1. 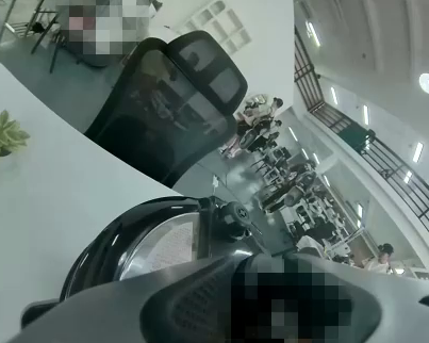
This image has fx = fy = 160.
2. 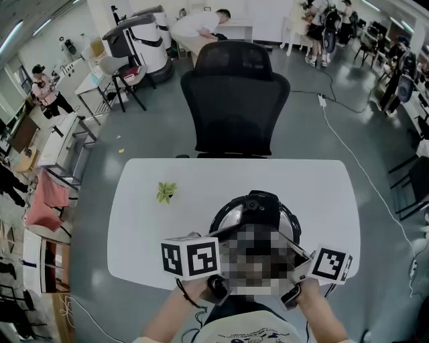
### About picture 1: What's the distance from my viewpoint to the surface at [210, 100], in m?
0.63

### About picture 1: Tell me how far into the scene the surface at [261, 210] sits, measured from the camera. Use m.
3.69

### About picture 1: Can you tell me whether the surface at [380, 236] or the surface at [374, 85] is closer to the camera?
surface at [380, 236]

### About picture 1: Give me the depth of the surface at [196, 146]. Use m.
0.71

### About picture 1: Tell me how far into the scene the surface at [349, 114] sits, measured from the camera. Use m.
4.75

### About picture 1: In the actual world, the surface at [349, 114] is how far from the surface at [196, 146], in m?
7.03

